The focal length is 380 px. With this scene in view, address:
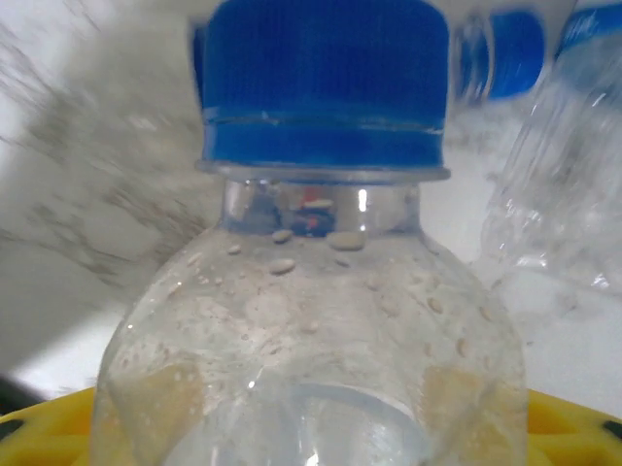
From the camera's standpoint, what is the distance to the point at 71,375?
187 millimetres

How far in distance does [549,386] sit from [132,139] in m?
0.215

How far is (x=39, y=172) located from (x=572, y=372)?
25.9cm

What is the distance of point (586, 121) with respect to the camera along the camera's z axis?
0.508 ft

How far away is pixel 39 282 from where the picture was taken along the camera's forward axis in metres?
0.186

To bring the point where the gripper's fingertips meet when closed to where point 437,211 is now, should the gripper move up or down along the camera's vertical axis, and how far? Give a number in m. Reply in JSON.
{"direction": "up", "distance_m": 0.047}

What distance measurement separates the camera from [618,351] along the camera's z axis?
0.519ft

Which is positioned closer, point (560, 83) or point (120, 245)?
point (560, 83)

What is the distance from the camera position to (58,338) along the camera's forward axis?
0.186 m

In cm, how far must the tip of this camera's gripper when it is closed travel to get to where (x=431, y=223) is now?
9.7

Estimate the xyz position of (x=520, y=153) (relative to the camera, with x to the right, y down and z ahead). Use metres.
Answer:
(0.087, -0.034, 0.158)

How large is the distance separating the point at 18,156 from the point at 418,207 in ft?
0.625

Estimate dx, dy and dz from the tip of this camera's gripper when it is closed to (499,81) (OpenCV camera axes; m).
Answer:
(0.063, -0.088, 0.035)

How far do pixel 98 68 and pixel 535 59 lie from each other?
182 millimetres

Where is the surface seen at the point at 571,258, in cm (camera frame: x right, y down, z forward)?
(10.9, 0.9, 15.8)

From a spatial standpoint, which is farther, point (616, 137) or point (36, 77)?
point (36, 77)

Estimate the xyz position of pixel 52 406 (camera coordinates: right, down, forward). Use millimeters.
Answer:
(-46, 30, 68)

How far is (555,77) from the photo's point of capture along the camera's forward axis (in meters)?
0.155

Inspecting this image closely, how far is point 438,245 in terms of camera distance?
16.4 centimetres

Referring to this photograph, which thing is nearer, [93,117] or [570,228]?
[570,228]

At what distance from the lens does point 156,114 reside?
0.574ft

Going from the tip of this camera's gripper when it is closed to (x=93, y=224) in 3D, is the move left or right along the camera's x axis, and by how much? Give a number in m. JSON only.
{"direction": "left", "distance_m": 0.104}

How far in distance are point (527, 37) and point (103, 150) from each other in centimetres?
17.9

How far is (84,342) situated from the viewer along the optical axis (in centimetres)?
18.5
